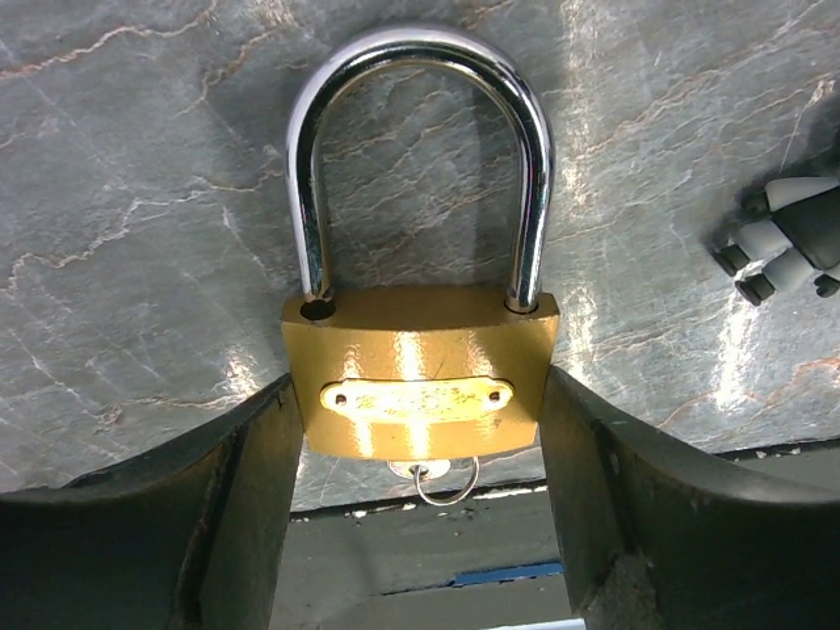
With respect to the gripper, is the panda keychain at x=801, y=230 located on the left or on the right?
Right, that's it.
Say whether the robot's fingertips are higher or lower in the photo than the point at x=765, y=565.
The robot's fingertips are higher in the photo.
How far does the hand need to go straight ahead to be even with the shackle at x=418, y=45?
1.1 cm ahead.
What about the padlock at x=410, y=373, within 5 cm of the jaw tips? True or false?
True.
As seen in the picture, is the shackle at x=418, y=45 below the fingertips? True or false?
False.
